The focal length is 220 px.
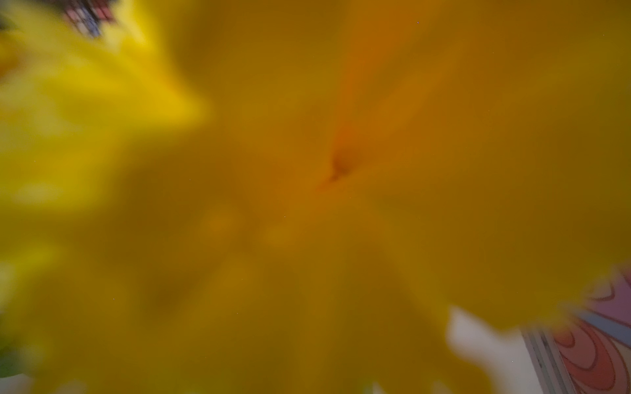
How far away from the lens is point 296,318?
0.101m

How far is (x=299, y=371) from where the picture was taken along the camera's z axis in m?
0.066

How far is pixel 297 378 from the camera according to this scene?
0.206 feet

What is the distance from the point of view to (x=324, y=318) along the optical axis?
0.093 metres

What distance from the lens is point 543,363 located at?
14.96 inches

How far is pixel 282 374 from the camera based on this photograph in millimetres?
62

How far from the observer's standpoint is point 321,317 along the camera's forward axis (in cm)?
9.6

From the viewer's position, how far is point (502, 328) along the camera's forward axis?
64 mm

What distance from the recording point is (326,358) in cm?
6.7

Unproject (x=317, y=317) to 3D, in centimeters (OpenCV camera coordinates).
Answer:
(0.6, 5.0, 9.7)

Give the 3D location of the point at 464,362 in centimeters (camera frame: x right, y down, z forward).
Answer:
(4.0, 3.8, 5.5)
